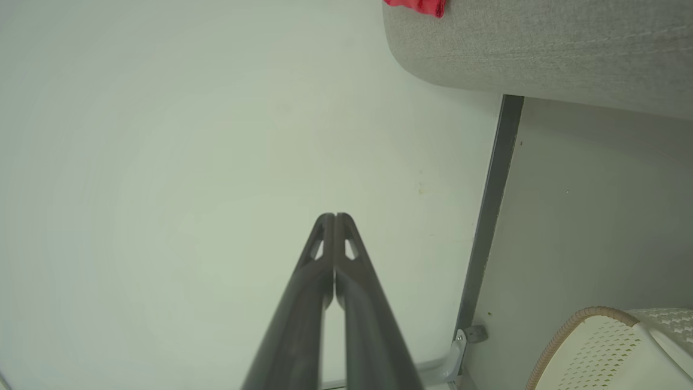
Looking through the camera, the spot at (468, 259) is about 77.7 centimetres away.
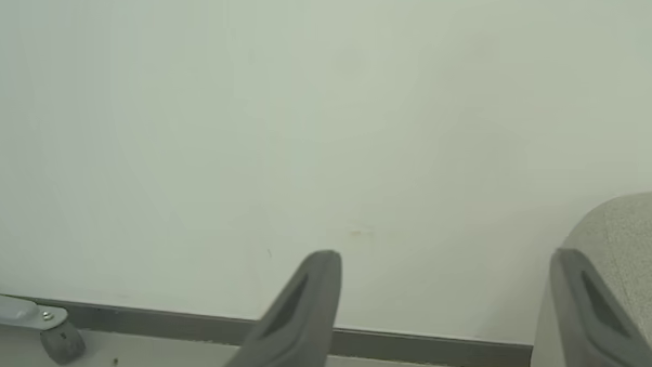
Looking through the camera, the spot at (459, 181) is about 60.5 centimetres away.
